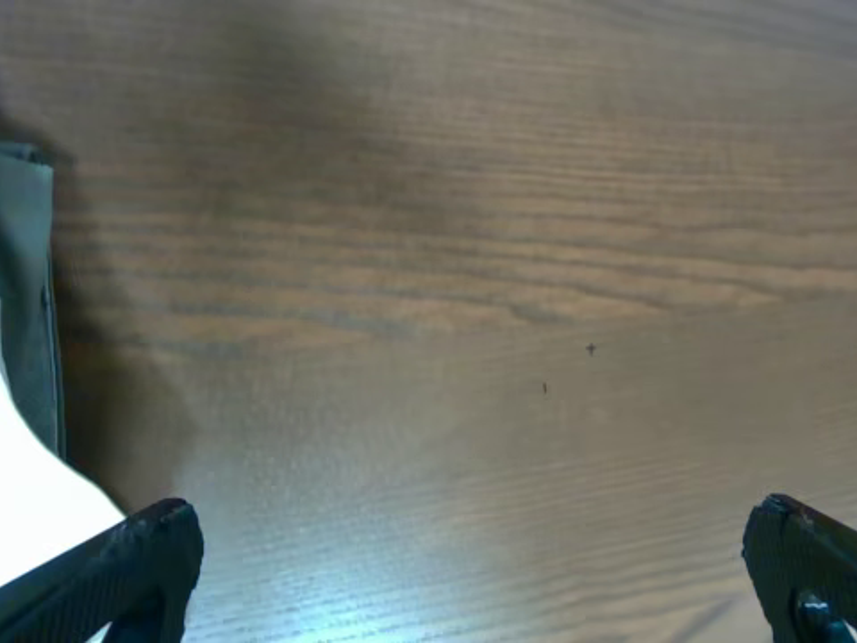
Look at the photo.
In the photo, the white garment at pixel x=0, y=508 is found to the left of the gripper.
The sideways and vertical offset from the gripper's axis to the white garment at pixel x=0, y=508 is 13.4 cm to the left and 4.7 cm down.
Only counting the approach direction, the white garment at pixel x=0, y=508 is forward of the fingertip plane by 5.2 cm.
